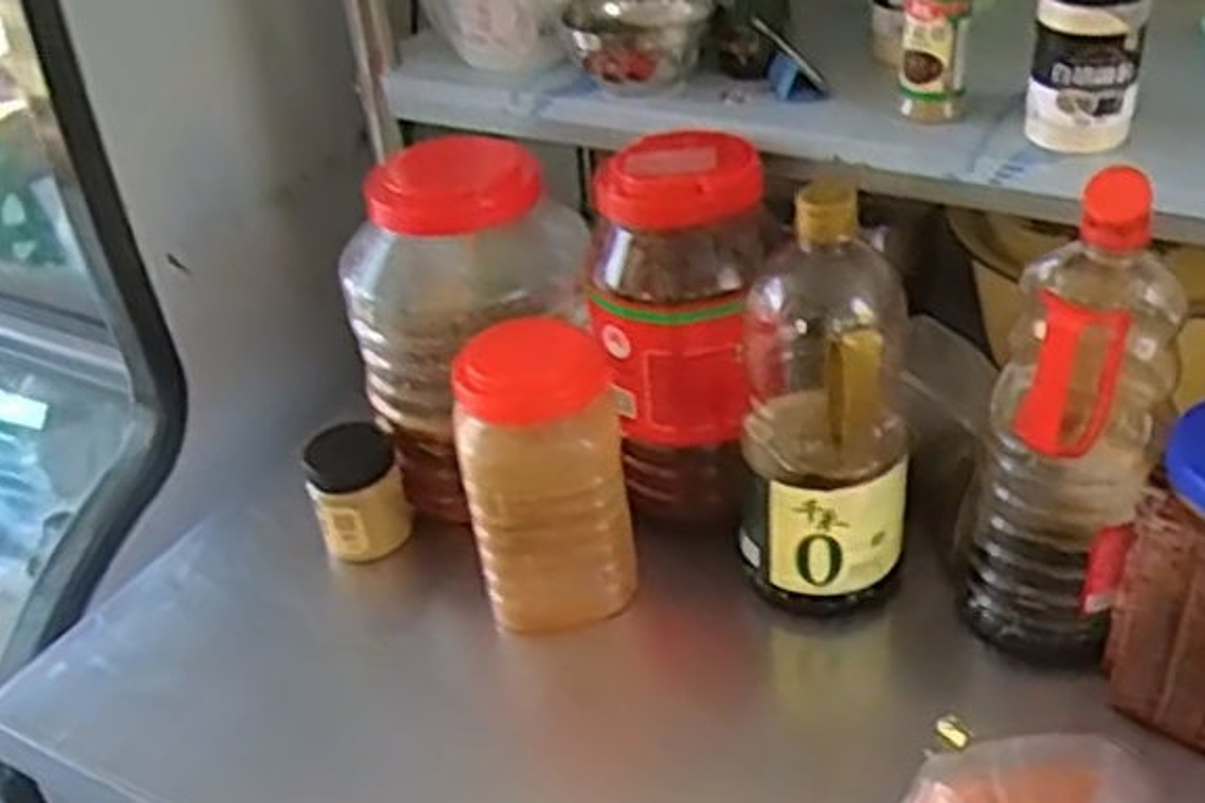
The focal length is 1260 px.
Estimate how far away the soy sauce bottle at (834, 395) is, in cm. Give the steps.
Edge pixels: (829, 178), (818, 613)
Real size ≈ 27.4 cm
Size in the image = √((829 - 818)² + (613 - 178)²) = 435 px
Depth = focal length · real size / size in the image = 1260 · 27.4 / 435 = 79.4 cm
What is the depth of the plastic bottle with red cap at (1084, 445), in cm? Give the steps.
Edge pixels: (1145, 172), (1018, 654)
Real size ≈ 28.7 cm
Size in the image = √((1145 - 1018)² + (654 - 172)²) = 498 px
Depth = focal length · real size / size in the image = 1260 · 28.7 / 498 = 72.6 cm
